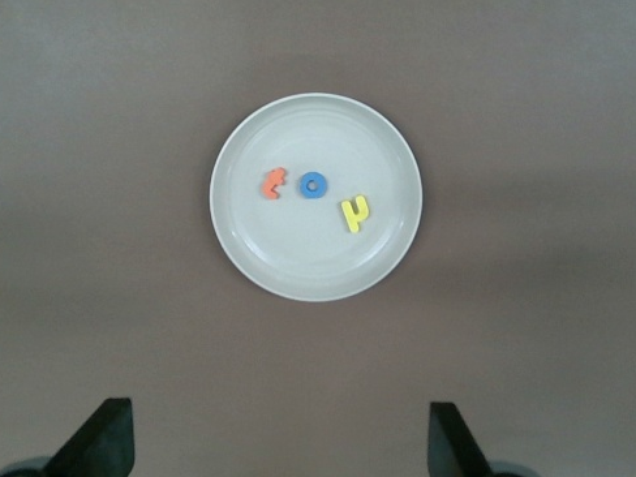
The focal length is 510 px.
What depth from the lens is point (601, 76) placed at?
0.460 metres

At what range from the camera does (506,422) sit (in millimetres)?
561

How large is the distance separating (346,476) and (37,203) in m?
0.444

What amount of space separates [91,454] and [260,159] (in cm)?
37.3

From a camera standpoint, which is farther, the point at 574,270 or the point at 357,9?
the point at 574,270

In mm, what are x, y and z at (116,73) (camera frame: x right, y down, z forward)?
(-185, -152, 459)

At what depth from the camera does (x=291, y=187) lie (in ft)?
1.587

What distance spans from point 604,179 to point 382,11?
10.53 inches

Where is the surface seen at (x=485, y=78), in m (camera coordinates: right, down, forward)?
(0.154, -0.147, 0.460)

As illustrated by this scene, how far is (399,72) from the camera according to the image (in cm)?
45.9

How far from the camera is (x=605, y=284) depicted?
0.516 meters

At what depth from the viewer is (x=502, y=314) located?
1.723 ft

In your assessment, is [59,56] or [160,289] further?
[160,289]

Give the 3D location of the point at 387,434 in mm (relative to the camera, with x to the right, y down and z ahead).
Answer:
(78, 219, 566)

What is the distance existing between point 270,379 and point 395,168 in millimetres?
262

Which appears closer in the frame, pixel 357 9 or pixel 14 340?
pixel 357 9

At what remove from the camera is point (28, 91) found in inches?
18.24

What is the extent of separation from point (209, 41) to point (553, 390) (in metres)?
0.504

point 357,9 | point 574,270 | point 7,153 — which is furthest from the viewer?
point 574,270

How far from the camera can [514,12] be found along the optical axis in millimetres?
444

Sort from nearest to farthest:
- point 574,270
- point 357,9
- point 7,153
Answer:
point 357,9
point 7,153
point 574,270

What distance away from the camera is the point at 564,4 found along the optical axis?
44.3 centimetres

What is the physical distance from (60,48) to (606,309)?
23.39 inches
